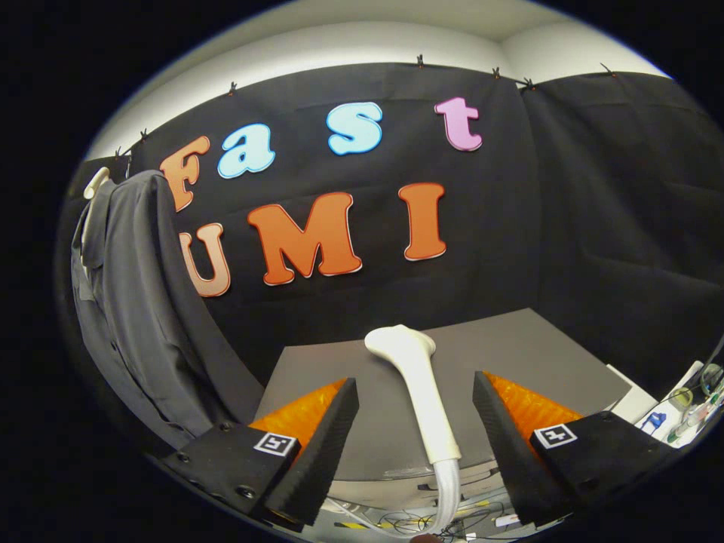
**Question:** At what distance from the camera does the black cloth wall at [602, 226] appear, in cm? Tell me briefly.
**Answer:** The black cloth wall at [602, 226] sits about 66.2 cm away.

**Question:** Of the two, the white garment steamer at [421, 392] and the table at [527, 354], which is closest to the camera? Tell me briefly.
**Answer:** I'd say the white garment steamer.

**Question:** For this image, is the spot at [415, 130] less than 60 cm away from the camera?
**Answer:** nope

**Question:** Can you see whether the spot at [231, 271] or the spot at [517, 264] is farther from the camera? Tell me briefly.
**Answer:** The spot at [517, 264] is deeper.

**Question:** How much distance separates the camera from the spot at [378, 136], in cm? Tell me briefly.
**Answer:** Close to 82.9 cm.

